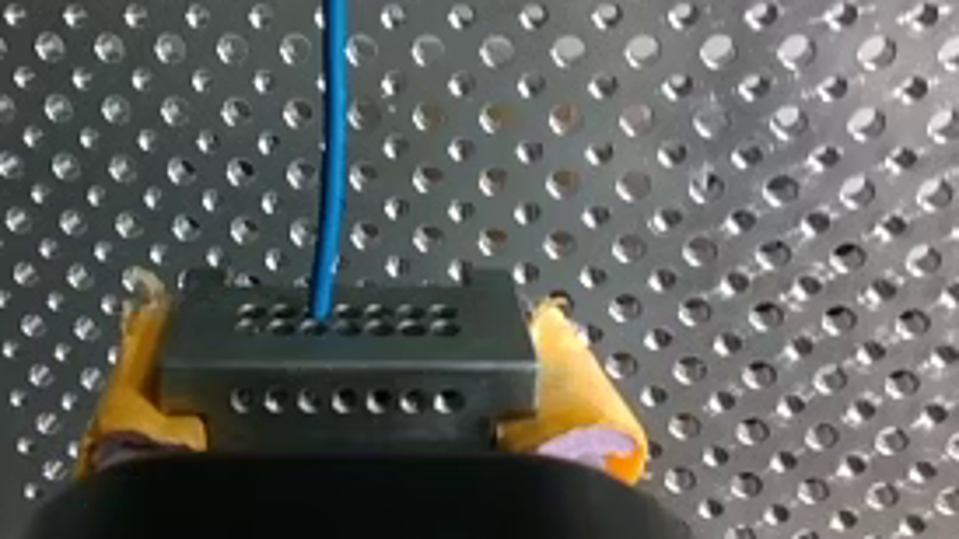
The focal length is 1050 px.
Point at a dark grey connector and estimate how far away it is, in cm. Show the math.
Pixel: (344, 369)
Endpoints: (159, 360), (533, 360)
Size in pixels = 533 - 159 = 374 px
Physical size ≈ 4.1 cm
Depth = focal length · physical size / size in pixels = 1050 · 4.1 / 374 = 11.5 cm
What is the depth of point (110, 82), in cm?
33.2
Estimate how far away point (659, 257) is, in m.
0.32
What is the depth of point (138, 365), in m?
0.12
